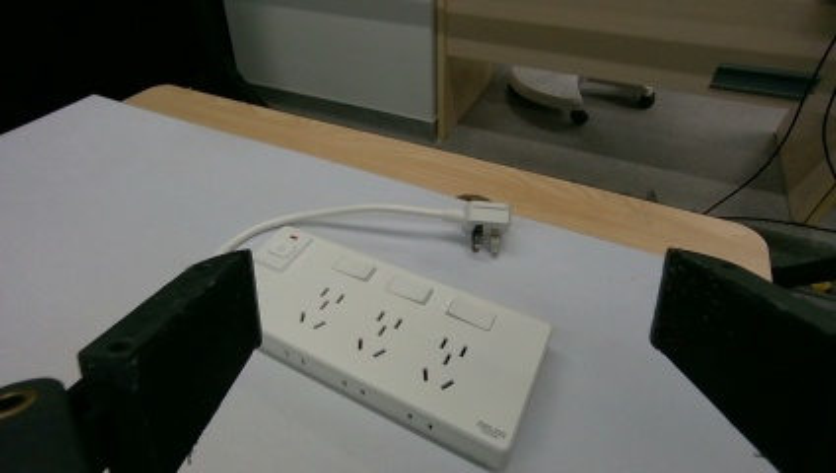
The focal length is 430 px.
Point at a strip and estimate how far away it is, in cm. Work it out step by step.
Location: (395, 349)
Edge pixels: (361, 402), (411, 272)
Size in the image = √((411 − 361)² + (402 − 272)²) = 139 px
Real size ≈ 9.0 cm
Distance from the camera = focal length × real size / size in the image = 430 × 9.0 / 139 = 27.8 cm
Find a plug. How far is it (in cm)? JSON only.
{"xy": [484, 217], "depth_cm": 33.0}
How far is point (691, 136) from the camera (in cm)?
168.4
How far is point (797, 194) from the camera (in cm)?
134.6
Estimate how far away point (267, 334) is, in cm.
26.7
